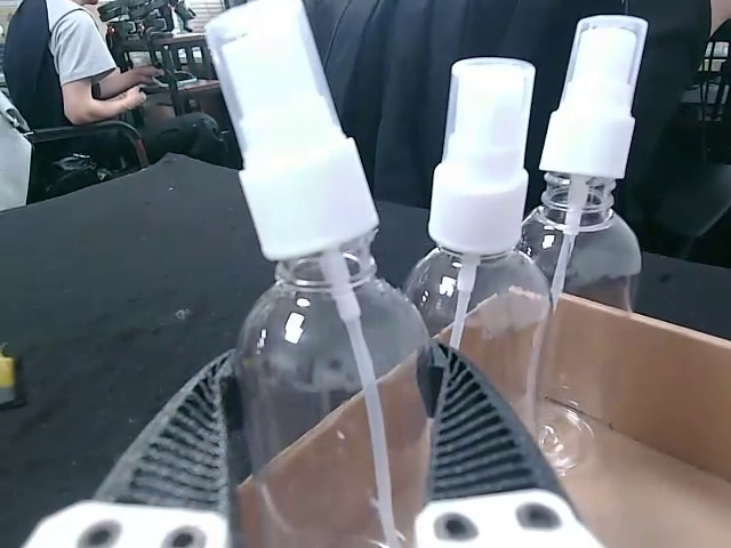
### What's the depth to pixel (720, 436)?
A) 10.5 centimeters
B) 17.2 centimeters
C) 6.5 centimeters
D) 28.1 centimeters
B

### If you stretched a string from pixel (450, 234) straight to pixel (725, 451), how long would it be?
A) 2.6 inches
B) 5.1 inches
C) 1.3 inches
B

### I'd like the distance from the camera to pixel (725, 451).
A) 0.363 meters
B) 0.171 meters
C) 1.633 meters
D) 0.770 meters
B

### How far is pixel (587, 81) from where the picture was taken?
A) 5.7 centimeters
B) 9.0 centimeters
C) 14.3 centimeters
C

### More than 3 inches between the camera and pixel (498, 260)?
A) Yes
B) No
A

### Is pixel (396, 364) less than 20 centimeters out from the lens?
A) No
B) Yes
B

